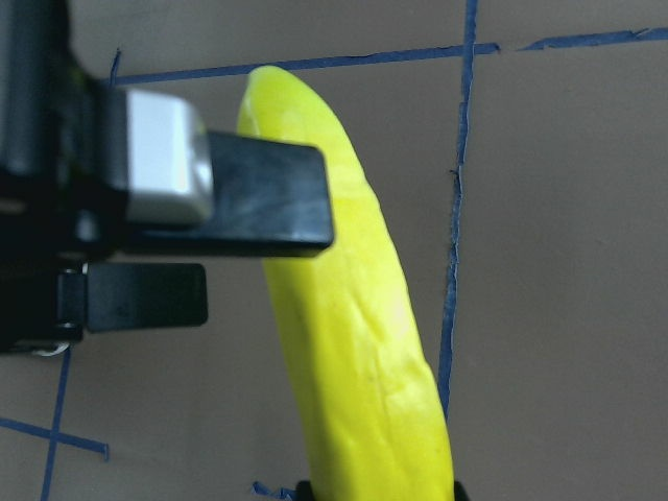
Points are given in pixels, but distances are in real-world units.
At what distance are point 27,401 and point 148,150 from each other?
23.14 inches

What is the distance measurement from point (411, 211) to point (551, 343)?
0.15 m

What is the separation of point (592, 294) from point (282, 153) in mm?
337

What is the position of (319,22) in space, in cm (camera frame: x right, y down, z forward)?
(-1.5, -22.2, 47.3)

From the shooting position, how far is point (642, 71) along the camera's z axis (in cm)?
37.0

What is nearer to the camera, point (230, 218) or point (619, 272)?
point (230, 218)

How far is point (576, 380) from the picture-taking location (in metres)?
0.35

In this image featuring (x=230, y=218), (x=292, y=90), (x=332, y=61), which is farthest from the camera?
(x=332, y=61)

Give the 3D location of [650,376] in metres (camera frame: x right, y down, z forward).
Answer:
(0.223, 0.090, 0.340)

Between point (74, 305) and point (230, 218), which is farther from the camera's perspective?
point (74, 305)

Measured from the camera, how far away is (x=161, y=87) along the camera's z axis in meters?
0.53

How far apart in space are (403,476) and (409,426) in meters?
0.01

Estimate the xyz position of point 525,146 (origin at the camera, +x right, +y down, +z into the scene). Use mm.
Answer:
(154, -83, 391)

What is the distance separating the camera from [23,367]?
537 millimetres

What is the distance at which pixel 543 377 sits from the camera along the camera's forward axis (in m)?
0.36

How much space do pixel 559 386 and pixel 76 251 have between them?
37.0 centimetres

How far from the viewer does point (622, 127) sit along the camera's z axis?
0.37 meters

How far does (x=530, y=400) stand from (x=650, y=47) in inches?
11.27

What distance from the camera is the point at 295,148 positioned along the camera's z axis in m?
0.10

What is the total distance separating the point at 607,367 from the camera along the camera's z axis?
0.35 m

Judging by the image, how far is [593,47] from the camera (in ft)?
1.26

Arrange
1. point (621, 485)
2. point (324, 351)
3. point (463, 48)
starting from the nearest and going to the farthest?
point (324, 351) < point (621, 485) < point (463, 48)

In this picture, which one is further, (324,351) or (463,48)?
(463,48)
